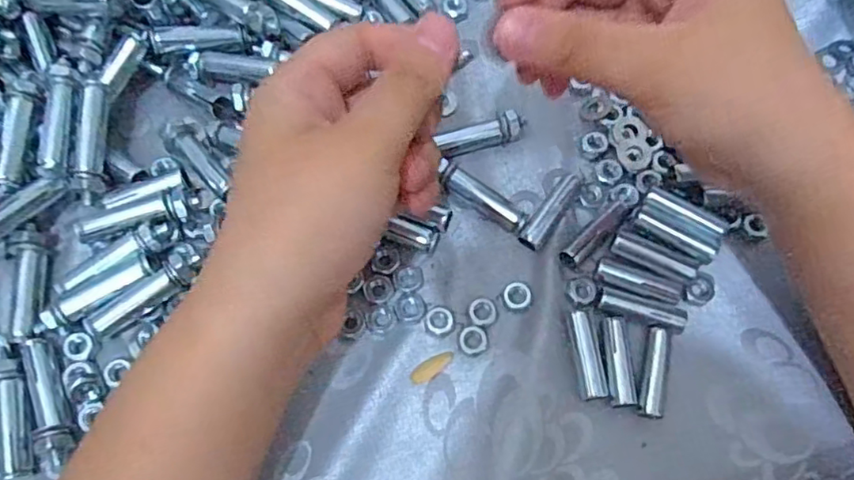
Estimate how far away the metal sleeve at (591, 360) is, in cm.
26.0
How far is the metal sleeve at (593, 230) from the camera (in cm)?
27.3
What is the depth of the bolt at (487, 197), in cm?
27.7
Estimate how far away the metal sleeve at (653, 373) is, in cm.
25.8
